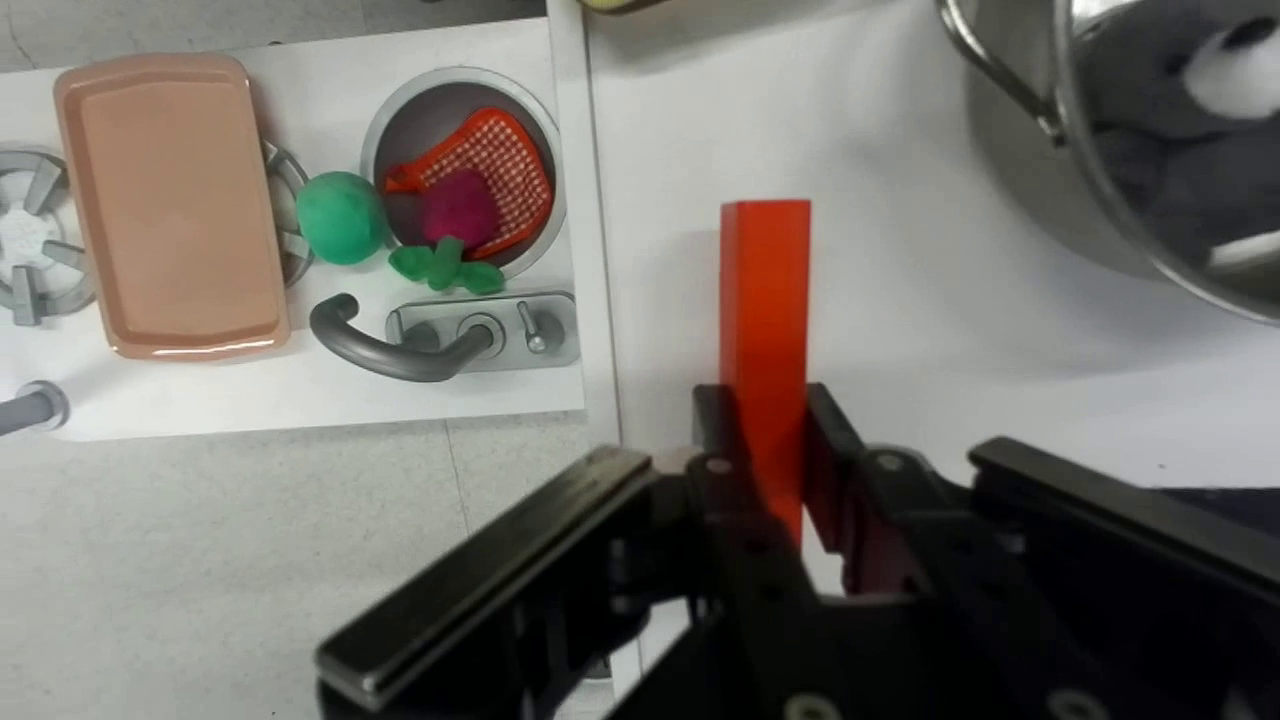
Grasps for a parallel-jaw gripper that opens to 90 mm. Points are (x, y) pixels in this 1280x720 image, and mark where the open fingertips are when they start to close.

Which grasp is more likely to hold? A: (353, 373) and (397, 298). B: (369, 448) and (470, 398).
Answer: A

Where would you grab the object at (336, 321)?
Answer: [[353, 376], [404, 299]]

